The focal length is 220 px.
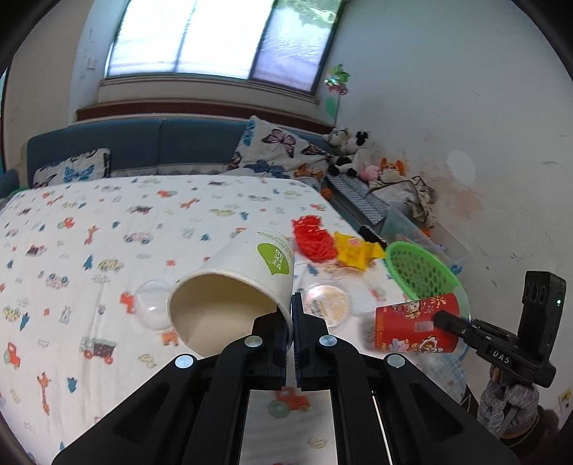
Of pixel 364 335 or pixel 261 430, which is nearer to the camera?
pixel 261 430

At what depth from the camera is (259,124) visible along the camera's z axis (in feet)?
3.72

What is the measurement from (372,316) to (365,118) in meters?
1.55

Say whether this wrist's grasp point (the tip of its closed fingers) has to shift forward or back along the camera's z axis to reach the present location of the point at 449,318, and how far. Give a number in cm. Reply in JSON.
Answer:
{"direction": "forward", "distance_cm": 4.6}

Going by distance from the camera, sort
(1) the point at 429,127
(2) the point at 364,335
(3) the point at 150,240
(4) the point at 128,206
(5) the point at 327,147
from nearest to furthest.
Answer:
(2) the point at 364,335, (3) the point at 150,240, (4) the point at 128,206, (1) the point at 429,127, (5) the point at 327,147

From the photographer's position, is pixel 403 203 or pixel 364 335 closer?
pixel 364 335

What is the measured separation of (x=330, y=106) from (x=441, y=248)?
53.31 inches

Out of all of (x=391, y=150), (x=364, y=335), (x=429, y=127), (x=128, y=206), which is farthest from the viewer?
(x=391, y=150)

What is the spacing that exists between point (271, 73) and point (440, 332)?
87.47 inches

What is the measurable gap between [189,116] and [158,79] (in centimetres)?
72.3

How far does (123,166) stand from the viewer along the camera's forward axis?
37.49 inches

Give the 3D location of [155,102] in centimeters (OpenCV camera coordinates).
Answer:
(-86.7, -94.0, 104.9)

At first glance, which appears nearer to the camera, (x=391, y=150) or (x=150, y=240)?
(x=150, y=240)

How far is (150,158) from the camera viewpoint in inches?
39.94

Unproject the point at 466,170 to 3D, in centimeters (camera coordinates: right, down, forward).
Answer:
(91.3, -36.8, 78.7)

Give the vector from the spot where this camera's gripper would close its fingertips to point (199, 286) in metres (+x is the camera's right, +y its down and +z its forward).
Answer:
(-0.050, -0.010, -0.010)

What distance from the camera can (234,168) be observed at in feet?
3.85

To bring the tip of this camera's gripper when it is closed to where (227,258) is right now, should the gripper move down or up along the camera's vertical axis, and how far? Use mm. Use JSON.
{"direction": "up", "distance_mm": 28}

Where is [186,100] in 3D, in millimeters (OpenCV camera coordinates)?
(-746, -1074, 1270)

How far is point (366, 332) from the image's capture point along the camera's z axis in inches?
11.31

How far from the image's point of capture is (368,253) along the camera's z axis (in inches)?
15.22

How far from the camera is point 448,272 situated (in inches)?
19.40

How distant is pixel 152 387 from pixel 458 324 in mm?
250

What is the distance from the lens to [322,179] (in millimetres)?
1386

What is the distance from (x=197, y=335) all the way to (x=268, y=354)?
63mm

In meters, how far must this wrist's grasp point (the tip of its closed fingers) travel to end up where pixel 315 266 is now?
0.25

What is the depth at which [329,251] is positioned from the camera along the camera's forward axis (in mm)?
371
